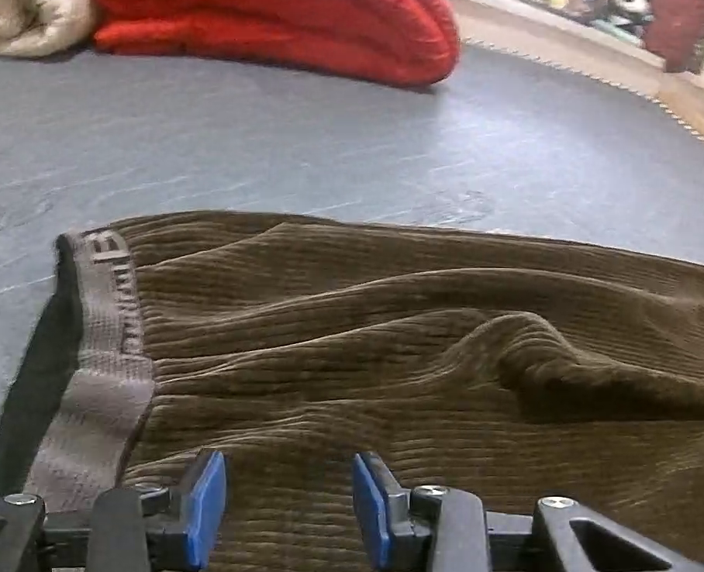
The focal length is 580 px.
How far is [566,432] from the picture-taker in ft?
1.153

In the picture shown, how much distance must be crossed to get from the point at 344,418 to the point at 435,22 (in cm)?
72.8

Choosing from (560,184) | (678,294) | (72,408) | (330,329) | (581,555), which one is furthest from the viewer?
(560,184)

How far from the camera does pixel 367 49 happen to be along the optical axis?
85.6cm

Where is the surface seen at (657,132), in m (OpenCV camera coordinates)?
(0.728, -0.372, 1.197)

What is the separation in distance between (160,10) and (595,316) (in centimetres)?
73.6

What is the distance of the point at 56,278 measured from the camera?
0.350 metres

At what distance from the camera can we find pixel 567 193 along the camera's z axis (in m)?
0.713

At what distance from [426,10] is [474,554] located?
877 mm

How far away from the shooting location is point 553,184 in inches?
28.64

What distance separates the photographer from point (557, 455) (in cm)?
33.6

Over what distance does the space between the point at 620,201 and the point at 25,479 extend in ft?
2.537

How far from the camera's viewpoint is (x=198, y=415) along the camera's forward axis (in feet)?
0.923

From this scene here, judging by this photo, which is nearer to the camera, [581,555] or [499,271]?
[581,555]

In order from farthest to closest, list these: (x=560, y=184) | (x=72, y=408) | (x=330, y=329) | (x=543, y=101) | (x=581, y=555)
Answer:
(x=543, y=101) → (x=560, y=184) → (x=330, y=329) → (x=72, y=408) → (x=581, y=555)

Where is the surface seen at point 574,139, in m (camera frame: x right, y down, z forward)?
(0.391, -0.259, 0.934)

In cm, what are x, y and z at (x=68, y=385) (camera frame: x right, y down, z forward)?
(-13.7, 4.7, 25.3)

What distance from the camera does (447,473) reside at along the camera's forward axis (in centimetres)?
30.8

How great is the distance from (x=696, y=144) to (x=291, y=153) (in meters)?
1.171

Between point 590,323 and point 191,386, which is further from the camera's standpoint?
point 590,323

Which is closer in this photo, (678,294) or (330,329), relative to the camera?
(330,329)

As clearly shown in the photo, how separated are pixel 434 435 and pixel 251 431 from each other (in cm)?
10.8

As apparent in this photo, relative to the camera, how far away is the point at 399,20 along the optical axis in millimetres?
809
